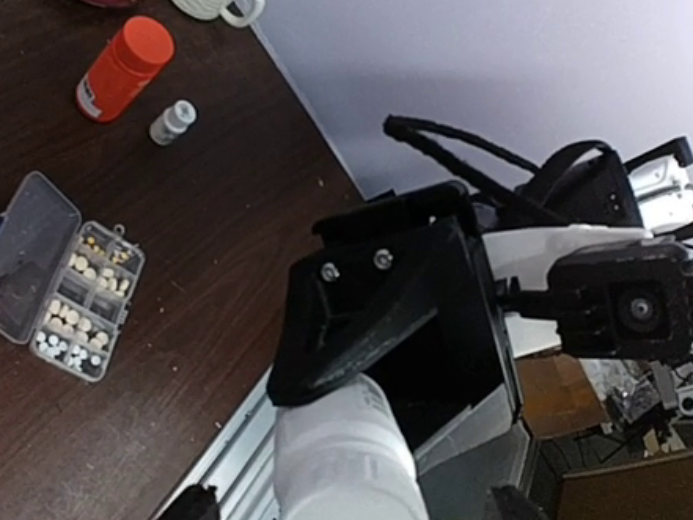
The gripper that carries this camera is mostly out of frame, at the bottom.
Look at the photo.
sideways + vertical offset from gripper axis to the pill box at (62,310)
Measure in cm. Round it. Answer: left: 23 / down: 12
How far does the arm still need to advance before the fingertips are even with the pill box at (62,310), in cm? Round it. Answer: 26
